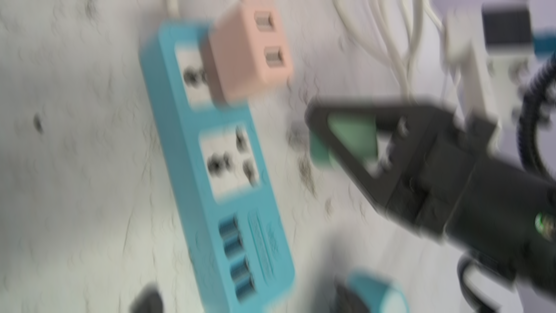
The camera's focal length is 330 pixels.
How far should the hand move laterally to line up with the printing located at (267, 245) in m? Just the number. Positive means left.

-0.009

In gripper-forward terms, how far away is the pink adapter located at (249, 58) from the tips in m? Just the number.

0.097

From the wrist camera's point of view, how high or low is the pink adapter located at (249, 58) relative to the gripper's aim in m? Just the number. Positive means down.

-0.039

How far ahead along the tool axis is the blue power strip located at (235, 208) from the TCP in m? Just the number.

0.084

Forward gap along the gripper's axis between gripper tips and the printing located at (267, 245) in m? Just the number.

0.080

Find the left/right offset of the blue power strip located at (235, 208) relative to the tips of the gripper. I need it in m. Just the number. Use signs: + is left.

+0.009

